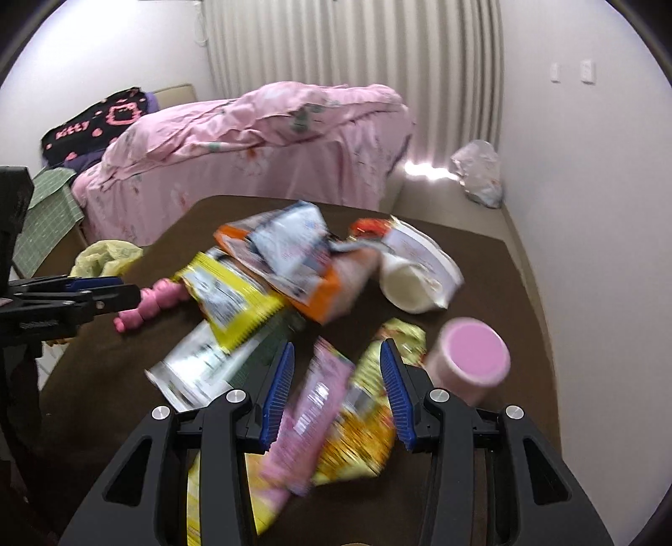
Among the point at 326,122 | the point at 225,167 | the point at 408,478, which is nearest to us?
the point at 408,478

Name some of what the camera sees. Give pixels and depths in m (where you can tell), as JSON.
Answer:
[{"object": "white pouch", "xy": [202, 366], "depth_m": 0.161}, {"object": "pink-lidded cup", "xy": [471, 357], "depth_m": 0.136}, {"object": "yellow trash bag", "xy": [105, 256]}, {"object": "green-covered nightstand", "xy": [42, 210]}, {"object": "pink wrapper", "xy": [319, 403], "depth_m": 0.155}, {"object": "orange packet", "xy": [311, 286], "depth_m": 0.191}]

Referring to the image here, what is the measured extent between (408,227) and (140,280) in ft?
1.11

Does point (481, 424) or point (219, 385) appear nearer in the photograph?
point (481, 424)

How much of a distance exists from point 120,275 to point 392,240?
359mm

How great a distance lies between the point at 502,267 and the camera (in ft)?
1.02

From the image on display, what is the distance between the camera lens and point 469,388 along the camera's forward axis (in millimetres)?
129

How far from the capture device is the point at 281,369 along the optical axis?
9.6cm

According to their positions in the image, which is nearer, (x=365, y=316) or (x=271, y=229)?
(x=271, y=229)

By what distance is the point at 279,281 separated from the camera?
19.1 cm

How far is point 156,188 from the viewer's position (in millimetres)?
649

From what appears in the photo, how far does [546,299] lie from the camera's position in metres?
0.75

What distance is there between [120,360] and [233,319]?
5.79 inches

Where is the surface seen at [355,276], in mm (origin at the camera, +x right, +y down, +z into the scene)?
(15, -5, 211)

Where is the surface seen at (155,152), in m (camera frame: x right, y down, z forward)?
(-0.468, -0.336, 0.485)

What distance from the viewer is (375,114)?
2.237ft

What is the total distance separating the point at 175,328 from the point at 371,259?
20.0cm

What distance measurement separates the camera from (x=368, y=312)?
0.808ft
